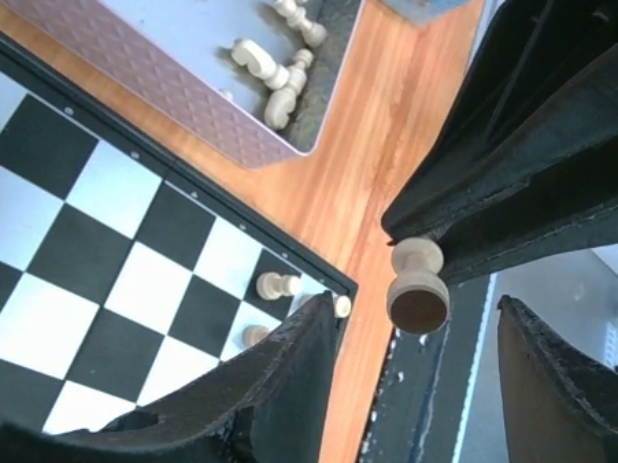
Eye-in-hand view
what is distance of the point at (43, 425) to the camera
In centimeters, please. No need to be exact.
The point at (43, 425) sits about 28cm away.
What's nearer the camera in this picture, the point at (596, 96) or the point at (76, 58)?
It looks like the point at (596, 96) is nearer.
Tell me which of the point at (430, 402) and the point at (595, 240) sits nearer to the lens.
The point at (595, 240) is in front.
